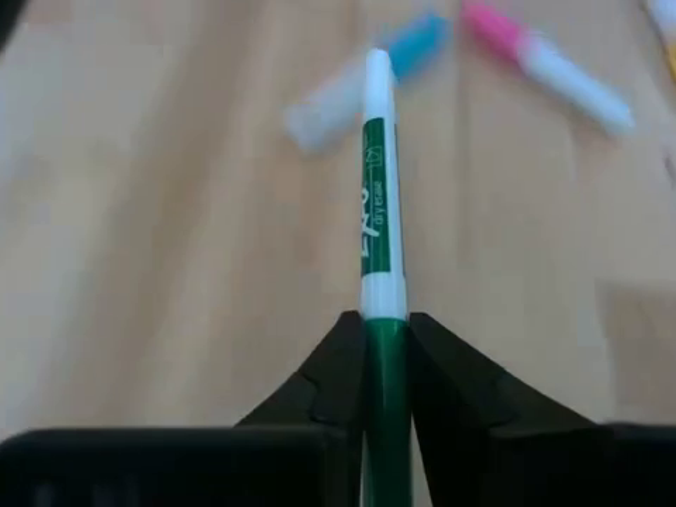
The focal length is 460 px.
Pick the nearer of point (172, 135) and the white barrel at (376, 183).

white barrel at (376, 183)

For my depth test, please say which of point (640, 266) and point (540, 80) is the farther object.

point (540, 80)

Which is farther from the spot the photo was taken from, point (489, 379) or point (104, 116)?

point (104, 116)

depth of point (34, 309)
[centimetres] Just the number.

14.6

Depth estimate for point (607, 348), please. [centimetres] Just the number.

13.0

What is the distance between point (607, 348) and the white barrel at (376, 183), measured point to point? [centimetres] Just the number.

8.4

